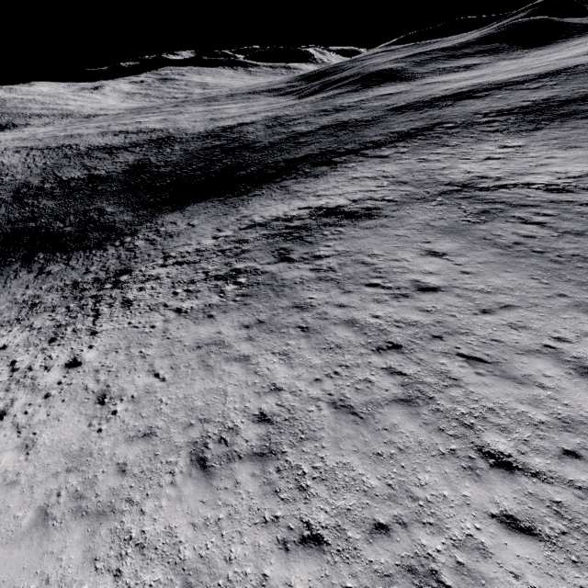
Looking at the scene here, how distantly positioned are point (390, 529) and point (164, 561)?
4.65 meters

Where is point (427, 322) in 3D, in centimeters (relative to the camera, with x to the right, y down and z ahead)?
(468, 101, 1030)

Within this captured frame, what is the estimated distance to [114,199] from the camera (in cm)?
4791

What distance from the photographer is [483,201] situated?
17.3m

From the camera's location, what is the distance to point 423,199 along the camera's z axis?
19.9 metres

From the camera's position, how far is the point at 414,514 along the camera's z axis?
18.9 ft

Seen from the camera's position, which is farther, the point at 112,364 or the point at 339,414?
the point at 112,364

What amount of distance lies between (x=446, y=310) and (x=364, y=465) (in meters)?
6.41

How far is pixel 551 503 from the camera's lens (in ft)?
17.8

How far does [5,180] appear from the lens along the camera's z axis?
198 feet

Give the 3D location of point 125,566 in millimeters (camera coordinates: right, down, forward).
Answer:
(-3537, 5715, 6168)

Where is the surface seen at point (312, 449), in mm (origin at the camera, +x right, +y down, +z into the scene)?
(475, 3931, 7422)

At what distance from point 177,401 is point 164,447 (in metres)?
1.80

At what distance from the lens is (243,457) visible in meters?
7.68

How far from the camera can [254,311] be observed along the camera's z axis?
554 inches

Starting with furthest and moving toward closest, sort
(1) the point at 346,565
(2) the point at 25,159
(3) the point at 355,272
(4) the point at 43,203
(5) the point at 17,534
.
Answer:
(2) the point at 25,159 > (4) the point at 43,203 > (3) the point at 355,272 > (5) the point at 17,534 > (1) the point at 346,565

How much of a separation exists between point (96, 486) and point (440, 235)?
17166mm

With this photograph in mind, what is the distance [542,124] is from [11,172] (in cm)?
9225

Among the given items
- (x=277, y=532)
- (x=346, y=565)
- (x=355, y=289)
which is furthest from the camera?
(x=355, y=289)

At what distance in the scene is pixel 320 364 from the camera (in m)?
9.92

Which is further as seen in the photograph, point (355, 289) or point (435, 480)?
point (355, 289)

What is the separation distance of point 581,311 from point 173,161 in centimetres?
6281

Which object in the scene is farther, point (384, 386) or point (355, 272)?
point (355, 272)
